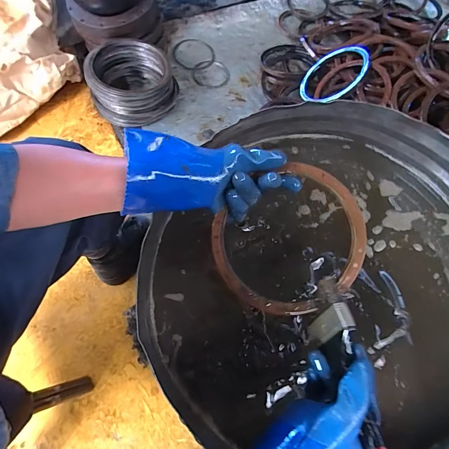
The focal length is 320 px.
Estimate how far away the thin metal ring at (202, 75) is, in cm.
101.3
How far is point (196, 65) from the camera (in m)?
1.04
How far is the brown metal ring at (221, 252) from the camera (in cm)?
40.8
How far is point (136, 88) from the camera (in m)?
0.83
